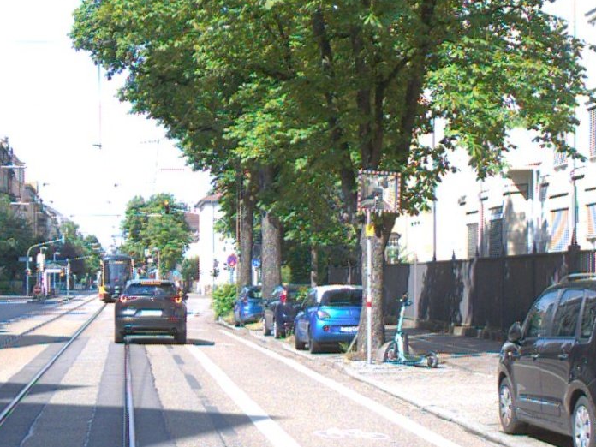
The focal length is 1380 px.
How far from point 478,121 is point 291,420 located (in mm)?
9372

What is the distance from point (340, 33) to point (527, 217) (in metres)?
26.7

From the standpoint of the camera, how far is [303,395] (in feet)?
64.3

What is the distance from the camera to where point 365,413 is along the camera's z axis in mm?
17113

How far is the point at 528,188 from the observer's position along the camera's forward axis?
5409cm

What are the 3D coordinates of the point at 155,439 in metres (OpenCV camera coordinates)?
(-1.38, 2.00, 13.27)

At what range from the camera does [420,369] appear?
24.7 meters

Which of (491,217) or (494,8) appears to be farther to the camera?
(491,217)

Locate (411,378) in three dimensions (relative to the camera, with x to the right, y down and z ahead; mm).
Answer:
(1885, 2468, 23240)

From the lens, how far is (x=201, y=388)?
2018cm

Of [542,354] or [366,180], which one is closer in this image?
[542,354]

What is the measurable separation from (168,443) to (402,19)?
1259cm

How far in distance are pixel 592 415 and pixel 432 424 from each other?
379cm

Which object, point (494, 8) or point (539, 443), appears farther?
point (494, 8)

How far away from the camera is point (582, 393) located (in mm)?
12534

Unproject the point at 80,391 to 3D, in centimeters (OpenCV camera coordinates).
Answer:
(-303, 223, 1906)

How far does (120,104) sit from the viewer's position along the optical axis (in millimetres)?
47511

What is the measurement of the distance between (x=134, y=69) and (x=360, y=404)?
1128 inches

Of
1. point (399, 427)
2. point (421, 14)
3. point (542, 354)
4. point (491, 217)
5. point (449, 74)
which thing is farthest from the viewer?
point (491, 217)

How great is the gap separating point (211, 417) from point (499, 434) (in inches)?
128

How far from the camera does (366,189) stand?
84.3ft

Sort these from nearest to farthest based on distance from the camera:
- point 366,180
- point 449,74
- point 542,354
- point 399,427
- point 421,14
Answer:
1. point 542,354
2. point 399,427
3. point 449,74
4. point 366,180
5. point 421,14

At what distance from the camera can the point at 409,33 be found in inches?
993
